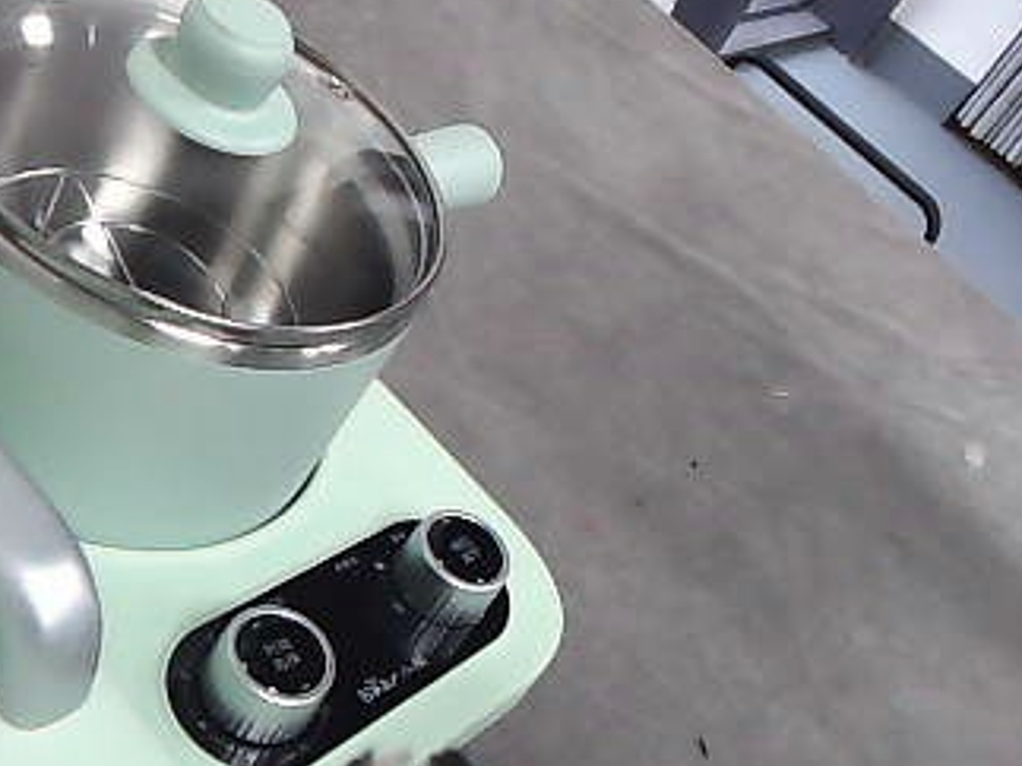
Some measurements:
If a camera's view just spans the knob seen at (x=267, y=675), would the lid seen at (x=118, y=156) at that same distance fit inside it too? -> no
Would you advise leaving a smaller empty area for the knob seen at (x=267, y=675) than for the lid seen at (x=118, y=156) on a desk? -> yes
